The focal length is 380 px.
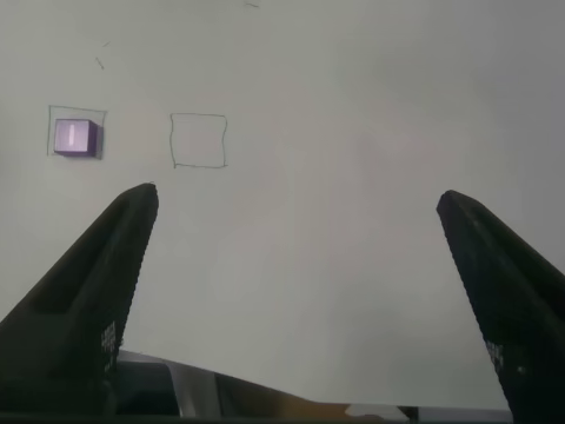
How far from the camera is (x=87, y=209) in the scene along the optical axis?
33.0 cm

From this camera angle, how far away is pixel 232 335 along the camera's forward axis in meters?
0.328

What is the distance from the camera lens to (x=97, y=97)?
33.8 cm

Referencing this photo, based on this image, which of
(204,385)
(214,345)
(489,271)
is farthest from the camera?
(204,385)

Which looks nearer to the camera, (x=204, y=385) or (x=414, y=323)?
(x=414, y=323)

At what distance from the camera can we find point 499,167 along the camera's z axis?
1.141 feet

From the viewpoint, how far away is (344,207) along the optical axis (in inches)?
13.40

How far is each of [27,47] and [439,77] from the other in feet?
1.236

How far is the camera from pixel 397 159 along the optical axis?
0.345 meters

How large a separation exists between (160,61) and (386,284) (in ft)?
0.931

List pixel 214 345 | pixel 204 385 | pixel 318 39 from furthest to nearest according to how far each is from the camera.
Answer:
pixel 204 385 > pixel 318 39 > pixel 214 345

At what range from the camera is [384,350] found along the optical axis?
332mm

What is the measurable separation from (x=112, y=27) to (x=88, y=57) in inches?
1.36

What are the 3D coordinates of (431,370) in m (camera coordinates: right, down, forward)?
(0.128, 0.137, 0.331)

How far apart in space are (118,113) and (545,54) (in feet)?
1.292

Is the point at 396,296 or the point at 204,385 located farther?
the point at 204,385

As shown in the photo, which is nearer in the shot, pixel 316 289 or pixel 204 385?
pixel 316 289

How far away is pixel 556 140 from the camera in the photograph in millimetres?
351

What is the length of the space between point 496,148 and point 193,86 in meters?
0.278

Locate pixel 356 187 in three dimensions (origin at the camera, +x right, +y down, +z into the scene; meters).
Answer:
(0.065, -0.021, 0.342)

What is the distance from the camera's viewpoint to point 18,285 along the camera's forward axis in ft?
1.057

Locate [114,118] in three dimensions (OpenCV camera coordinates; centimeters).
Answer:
(-15.1, -8.4, 33.8)

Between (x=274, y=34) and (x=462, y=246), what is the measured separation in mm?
302
